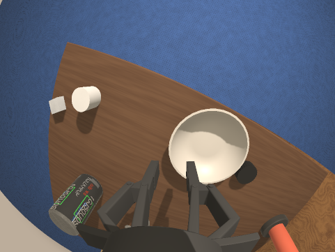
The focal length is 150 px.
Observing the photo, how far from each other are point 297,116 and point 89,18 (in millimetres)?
2204

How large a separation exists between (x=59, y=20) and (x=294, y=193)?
210.9cm

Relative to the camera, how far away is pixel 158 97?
222 millimetres

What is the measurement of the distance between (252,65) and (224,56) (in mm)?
249

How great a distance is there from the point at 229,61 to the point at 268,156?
1013 millimetres

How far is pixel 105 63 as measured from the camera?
21.4 cm

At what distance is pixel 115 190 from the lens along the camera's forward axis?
0.282 m

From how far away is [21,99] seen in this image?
1.292 metres

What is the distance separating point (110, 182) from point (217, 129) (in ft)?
0.761

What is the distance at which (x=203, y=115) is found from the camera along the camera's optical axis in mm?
206

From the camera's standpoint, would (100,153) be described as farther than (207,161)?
Yes

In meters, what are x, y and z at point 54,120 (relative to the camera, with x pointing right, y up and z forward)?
(-0.239, 0.013, 0.252)

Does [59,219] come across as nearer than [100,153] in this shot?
Yes

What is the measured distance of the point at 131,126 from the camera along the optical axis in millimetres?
238

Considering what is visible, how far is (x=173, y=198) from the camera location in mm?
273

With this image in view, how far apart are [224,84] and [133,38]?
81.1 centimetres

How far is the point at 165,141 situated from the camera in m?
0.240

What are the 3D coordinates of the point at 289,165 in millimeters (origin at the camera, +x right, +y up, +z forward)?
(257, -82, 232)

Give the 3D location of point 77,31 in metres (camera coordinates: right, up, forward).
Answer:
(-0.873, 0.884, 1.040)

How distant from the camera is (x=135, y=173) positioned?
0.264 meters
